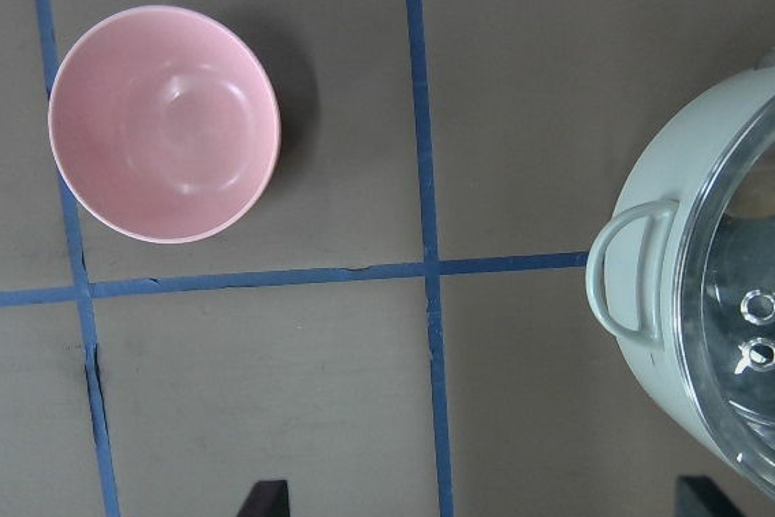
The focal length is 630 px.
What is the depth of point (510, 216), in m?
0.421
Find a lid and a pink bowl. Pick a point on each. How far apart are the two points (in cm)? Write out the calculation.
Lid: at (767, 311), depth ≈ 38.6 cm
Pink bowl: at (166, 112), depth ≈ 41.0 cm
Gap across the image ≈ 39.8 cm
Depth gap = 41.0 − 38.6 = 2.4 cm
Straight-line distance = √(gap across the image² + depth gap²) = √(39.8² + 2.4²) = 39.9 cm
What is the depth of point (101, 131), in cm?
39.6
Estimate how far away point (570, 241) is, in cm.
42.2
